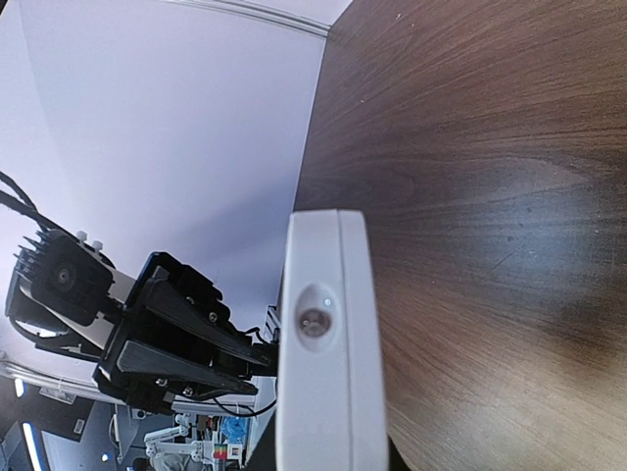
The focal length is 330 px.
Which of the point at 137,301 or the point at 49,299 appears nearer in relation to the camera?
the point at 49,299

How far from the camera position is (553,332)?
154mm

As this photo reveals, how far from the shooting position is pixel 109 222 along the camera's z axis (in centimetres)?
65.4

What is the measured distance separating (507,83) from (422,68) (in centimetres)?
13.7

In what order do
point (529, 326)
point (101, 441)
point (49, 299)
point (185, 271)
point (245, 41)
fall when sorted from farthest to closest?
point (101, 441)
point (245, 41)
point (185, 271)
point (529, 326)
point (49, 299)

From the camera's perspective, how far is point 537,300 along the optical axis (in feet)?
0.557

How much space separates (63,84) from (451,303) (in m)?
0.895

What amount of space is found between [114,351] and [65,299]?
51 mm

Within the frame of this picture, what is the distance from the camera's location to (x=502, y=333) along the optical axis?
0.625 feet

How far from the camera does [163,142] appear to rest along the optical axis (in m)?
0.681

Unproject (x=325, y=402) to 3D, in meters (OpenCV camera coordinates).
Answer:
(0.002, 0.035, 0.063)

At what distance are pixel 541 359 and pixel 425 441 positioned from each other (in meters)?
0.129

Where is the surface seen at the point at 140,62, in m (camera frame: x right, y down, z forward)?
(-0.422, -0.407, 0.641)

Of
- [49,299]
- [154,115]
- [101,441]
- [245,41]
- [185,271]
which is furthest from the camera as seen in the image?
[101,441]

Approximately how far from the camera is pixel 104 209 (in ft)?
2.126

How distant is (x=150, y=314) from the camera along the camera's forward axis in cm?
17.7

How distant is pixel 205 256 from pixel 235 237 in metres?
0.083

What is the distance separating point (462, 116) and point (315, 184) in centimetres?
37.3

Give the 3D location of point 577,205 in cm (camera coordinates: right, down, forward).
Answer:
(15.1, -1.6, 15.2)

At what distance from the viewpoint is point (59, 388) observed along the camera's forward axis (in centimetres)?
60.4

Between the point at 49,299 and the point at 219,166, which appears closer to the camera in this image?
the point at 49,299

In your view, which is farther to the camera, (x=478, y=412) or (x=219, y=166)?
(x=219, y=166)

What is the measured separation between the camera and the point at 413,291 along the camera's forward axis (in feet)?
0.955
